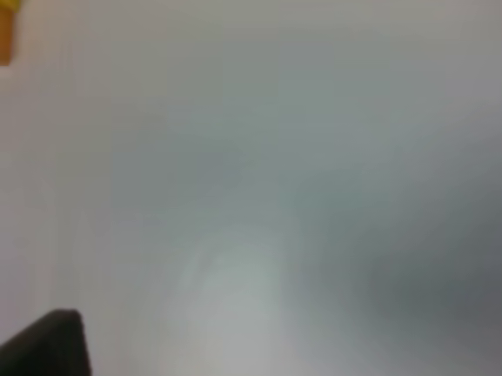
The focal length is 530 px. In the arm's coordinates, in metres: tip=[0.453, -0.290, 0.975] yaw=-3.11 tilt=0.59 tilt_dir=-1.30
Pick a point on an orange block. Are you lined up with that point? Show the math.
Orange block: at (6, 15)
Going straight down, the gripper lands at: (326, 302)
Error right in the picture ≈ -0.215 m
Error up in the picture ≈ 0.192 m
Picture right, in the arm's axes = (cos(yaw), sin(yaw)) = (cos(-3.11), sin(-3.11)) = (-1.000, -0.032)
Picture up, in the arm's axes = (-sin(yaw), cos(yaw)) = (0.032, -1.000)
Move = error right · picture right + error up · picture up = -0.215 · (-1.000, -0.032) + 0.192 · (0.032, -1.000) = (0.221, -0.185) m
Goal = tip + move = (0.453, -0.290) + (0.221, -0.185) = (0.674, -0.475) m
Length of the move = √(0.221² + (-0.185)²) = 0.288 m
Lined up (within 0.02 m)? 0.288 ≥ 0.02, so no
